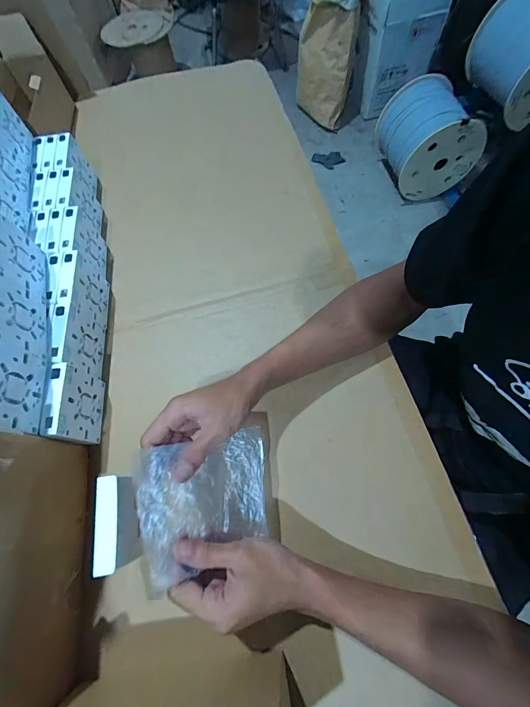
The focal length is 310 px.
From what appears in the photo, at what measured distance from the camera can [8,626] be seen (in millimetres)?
275

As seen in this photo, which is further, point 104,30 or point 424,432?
point 104,30

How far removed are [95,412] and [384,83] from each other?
2075 millimetres

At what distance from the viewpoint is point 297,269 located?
49.6 centimetres

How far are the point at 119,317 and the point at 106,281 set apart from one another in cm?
6.7

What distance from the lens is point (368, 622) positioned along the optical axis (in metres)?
0.27

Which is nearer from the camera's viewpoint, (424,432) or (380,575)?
(380,575)

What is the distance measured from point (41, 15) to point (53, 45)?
0.184ft

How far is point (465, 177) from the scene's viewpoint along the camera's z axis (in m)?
1.40

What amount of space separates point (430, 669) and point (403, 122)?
1.72 meters

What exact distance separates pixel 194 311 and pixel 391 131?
1507mm

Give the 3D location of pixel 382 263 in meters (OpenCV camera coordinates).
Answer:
(0.512, -0.393, 1.344)

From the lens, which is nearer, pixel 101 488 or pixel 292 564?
pixel 292 564

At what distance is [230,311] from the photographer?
0.48m

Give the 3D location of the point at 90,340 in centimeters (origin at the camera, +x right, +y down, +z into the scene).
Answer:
(-24.9, -1.9, 44.2)

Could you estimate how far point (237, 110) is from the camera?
2.617 feet

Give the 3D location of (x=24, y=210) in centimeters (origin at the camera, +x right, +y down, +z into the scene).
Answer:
(-35.5, -21.2, 45.6)

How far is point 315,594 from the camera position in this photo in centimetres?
27.2

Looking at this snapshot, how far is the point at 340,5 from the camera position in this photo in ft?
4.30

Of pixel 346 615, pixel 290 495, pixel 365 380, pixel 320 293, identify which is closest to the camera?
pixel 346 615

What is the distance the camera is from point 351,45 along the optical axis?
144.0 centimetres

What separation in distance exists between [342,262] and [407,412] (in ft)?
0.81

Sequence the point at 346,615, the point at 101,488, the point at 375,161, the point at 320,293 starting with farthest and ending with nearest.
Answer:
the point at 375,161
the point at 320,293
the point at 101,488
the point at 346,615
